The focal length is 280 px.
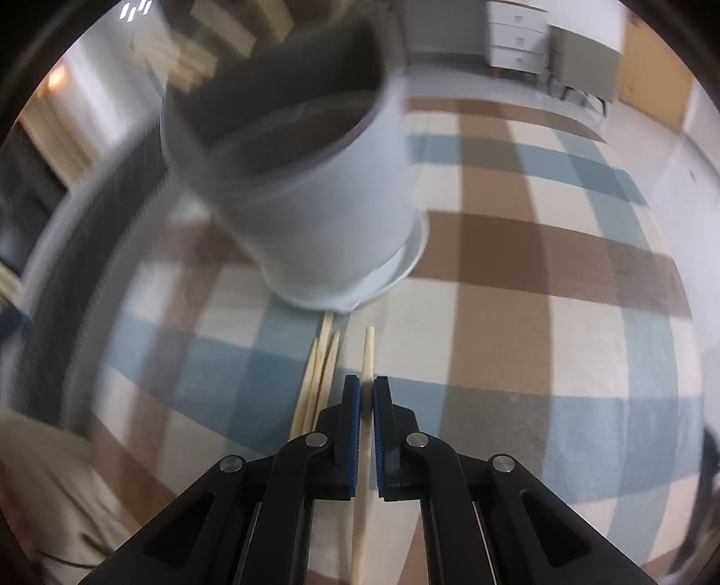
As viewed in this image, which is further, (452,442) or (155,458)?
(155,458)

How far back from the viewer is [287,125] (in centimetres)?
8.9

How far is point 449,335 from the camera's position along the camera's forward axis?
0.15 meters

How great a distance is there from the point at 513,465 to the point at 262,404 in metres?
0.14

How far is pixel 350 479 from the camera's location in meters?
0.07

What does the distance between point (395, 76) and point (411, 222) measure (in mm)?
86

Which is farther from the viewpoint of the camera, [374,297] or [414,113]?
[414,113]

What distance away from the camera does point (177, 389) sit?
0.17 meters

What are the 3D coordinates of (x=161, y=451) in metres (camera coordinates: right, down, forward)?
(-0.160, 0.108, 0.151)

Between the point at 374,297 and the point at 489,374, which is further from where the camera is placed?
the point at 374,297

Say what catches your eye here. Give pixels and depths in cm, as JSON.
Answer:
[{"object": "checked tablecloth", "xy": [540, 338], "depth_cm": 14.1}, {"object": "grey plastic utensil holder", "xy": [315, 203], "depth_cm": 9.5}]

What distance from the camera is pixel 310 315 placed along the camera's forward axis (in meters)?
0.18

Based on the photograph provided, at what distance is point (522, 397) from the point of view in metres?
0.13

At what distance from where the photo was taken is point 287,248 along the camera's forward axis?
0.12m

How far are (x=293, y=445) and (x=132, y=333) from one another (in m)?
0.26

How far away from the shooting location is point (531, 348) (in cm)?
14.0

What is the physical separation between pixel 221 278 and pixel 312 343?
111 mm

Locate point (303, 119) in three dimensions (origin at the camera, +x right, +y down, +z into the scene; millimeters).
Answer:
(-25, -75, 87)
